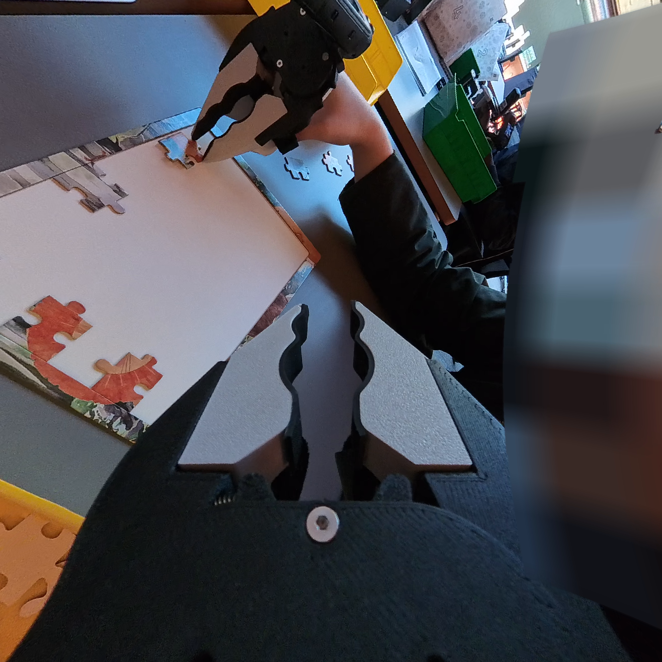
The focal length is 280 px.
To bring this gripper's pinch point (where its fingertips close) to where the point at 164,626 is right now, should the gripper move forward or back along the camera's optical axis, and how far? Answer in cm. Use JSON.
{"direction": "back", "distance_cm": 11.3}

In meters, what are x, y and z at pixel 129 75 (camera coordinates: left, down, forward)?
(0.192, -0.243, 0.265)

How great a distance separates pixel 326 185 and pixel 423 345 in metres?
0.32

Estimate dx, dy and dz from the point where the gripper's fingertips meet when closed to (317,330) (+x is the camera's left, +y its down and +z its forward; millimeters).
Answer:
(18, 14, 210)

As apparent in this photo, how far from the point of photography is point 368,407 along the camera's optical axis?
78 mm

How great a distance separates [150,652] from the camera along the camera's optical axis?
38 mm

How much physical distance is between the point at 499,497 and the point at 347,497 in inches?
12.15

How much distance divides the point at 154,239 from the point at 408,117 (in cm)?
79.1

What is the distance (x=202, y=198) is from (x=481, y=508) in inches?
13.19

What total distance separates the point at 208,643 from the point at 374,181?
41.6cm

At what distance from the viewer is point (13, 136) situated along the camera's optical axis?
0.647ft

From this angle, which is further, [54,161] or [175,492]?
[54,161]

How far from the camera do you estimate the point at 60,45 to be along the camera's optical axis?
230 millimetres

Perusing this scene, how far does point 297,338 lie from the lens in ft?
0.35

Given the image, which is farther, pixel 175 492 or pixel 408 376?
pixel 408 376

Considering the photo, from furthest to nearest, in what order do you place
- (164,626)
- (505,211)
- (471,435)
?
1. (505,211)
2. (471,435)
3. (164,626)

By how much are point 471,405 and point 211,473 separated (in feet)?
0.23

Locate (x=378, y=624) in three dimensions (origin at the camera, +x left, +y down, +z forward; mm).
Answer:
(-7, 42, 40)

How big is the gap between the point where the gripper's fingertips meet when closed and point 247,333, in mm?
163

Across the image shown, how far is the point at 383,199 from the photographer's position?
379mm

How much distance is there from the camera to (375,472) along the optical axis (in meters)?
0.07

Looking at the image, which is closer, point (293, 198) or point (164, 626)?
point (164, 626)

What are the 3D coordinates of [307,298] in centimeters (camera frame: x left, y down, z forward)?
(3.0, -4.2, 36.4)

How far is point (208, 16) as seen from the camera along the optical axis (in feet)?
1.16

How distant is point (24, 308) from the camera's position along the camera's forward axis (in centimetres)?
18.2

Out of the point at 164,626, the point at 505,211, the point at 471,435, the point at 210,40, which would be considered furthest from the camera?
the point at 505,211

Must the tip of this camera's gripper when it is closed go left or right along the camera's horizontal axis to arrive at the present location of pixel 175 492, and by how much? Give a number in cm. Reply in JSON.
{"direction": "left", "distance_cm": 3.2}
